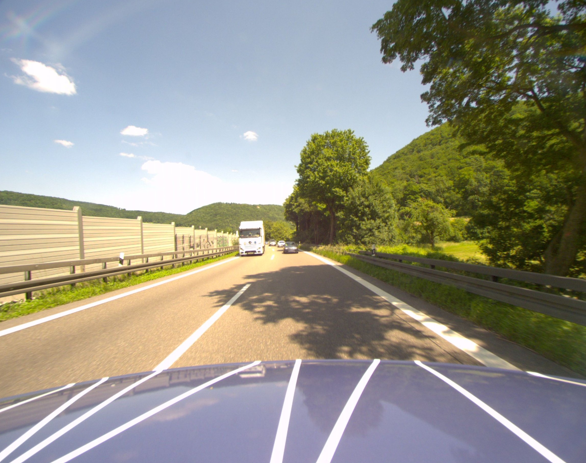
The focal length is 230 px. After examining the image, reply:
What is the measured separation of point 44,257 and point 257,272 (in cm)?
822

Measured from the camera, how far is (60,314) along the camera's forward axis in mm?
6077

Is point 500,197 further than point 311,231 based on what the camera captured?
No

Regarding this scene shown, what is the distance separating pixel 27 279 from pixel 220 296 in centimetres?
518

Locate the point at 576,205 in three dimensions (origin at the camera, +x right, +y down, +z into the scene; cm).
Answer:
(738, -68, 587)

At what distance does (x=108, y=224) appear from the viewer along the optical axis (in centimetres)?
1145

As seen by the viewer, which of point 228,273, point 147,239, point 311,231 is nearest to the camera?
point 228,273

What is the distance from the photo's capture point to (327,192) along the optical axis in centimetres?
2797

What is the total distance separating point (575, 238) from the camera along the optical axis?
17.3ft

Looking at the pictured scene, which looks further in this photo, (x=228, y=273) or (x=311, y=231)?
(x=311, y=231)

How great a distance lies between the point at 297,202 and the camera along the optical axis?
52328mm

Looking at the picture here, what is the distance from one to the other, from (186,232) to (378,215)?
19.7 m

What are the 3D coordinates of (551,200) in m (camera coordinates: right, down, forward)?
(7.34, -0.88, 6.43)

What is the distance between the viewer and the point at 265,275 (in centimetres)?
1123

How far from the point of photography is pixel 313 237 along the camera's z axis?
5165 cm

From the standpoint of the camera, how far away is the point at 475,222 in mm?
7497

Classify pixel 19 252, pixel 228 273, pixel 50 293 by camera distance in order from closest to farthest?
pixel 50 293
pixel 19 252
pixel 228 273

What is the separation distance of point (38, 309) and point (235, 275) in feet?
22.1

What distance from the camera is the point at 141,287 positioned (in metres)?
9.52

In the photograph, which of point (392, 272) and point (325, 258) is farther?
point (325, 258)

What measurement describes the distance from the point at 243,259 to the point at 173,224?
22.7 ft

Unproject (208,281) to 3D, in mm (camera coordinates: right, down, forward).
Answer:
(-3688, 2231, 10181)

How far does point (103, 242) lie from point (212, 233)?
1679 centimetres
